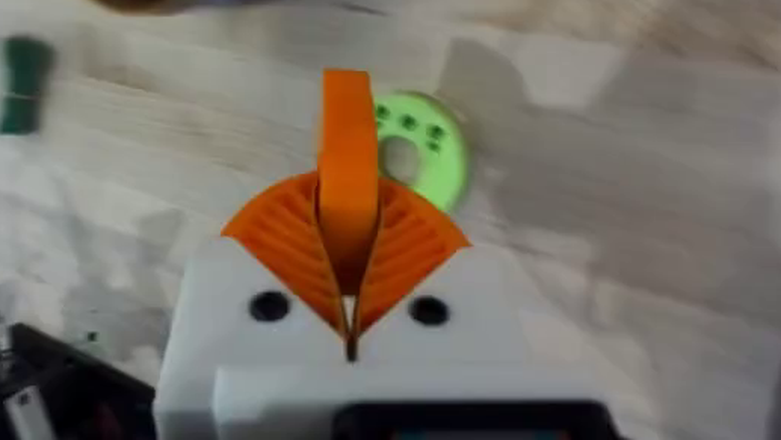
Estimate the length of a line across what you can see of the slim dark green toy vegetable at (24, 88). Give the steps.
Actual span ≈ 9.4 cm
Edges: (20, 136), (30, 36)
Span in the image = √((30 - 20)² + (136 - 36)²) = 100 px
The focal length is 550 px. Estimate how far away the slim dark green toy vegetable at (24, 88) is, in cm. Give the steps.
Distance = focal length · actual span / span in the image = 550 · 9.4 / 100 = 51.7 cm
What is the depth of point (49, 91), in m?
0.51
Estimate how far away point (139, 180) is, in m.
0.49
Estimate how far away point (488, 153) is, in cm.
35.9
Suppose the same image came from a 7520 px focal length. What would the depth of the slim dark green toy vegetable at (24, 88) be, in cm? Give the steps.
Distance = focal length · actual span / span in the image = 7520 · 9.4 / 100 = 706.9 cm
